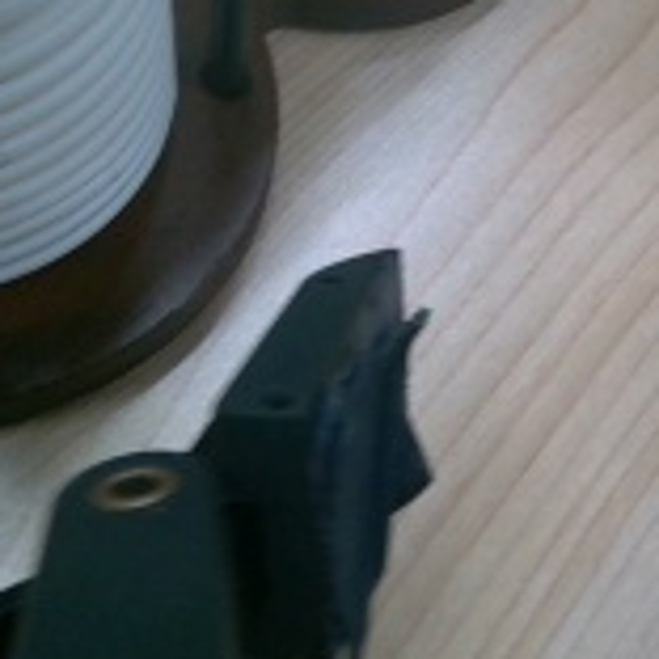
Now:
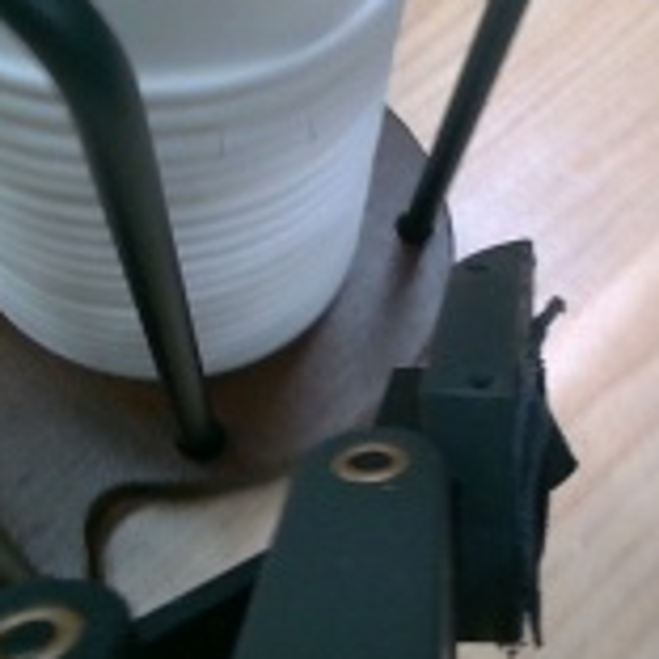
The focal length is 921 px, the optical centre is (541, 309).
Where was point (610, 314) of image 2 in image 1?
out of view
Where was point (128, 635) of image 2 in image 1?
on the gripper
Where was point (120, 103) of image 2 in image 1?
on the gripper
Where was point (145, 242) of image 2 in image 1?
on the gripper
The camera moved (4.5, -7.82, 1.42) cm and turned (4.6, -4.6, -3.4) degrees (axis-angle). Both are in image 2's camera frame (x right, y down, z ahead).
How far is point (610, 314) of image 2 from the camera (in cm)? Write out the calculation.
Same point in image 1: out of view, so can't triangulate
Depth by eye ≈ 22.1 cm
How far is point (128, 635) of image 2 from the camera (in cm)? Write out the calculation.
Same point in image 1: it moves with the camera, so can't triangulate
Depth by eye ≈ 5.9 cm
